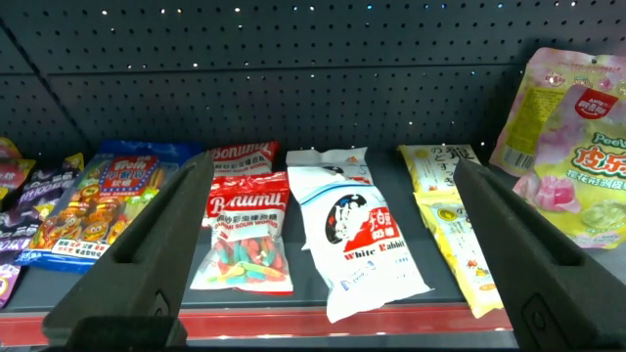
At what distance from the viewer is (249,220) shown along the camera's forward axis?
1.469 feet

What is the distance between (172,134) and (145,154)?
2.27 inches

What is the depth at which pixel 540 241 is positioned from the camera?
9.0cm

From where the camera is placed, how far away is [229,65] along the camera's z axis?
0.474 metres

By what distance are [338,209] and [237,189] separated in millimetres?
161

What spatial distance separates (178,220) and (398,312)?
37.4 cm

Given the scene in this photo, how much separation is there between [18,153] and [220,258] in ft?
1.532

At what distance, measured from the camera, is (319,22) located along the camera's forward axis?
436mm

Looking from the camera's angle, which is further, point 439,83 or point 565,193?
point 439,83

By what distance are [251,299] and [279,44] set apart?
350 mm

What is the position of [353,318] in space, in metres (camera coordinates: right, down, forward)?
(0.053, 0.173, 0.402)

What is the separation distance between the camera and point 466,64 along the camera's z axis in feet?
1.577

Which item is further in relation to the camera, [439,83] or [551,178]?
[439,83]

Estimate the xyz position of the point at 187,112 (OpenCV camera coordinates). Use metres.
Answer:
(-0.206, -0.114, 0.531)

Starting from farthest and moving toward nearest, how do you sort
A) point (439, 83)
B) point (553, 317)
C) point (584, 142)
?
point (439, 83) → point (584, 142) → point (553, 317)

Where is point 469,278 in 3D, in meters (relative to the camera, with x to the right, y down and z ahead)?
(0.202, 0.124, 0.406)

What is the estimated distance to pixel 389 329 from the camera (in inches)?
16.35

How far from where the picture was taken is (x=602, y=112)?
399 millimetres

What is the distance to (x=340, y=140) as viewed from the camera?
0.580 m

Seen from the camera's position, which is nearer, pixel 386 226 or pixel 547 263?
pixel 547 263

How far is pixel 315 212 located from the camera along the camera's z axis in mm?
427

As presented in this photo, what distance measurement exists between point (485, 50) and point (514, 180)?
0.226m

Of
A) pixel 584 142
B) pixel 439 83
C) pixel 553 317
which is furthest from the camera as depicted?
pixel 439 83
